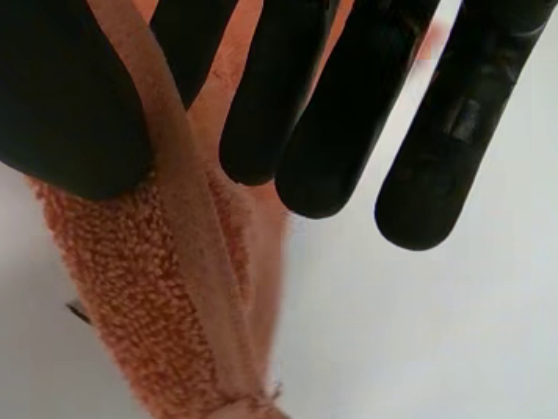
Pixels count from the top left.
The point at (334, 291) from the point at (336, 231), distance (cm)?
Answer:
3.1 cm
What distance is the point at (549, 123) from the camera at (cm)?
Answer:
44.5 cm
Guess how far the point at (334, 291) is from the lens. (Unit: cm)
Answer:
29.3 cm
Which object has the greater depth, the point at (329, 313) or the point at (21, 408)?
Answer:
The point at (329, 313)
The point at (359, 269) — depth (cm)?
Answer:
30.6 cm
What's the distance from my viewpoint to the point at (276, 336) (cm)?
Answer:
26.9 cm
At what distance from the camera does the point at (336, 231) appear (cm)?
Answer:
30.7 cm
